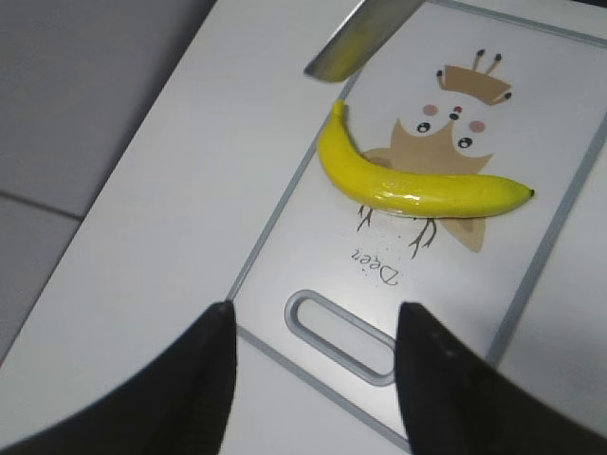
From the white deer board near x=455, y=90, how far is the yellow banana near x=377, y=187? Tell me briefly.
Roughly 0.121 metres.
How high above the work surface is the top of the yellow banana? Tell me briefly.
It reaches 0.039 metres.
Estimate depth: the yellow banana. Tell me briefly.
Close to 0.386 metres.
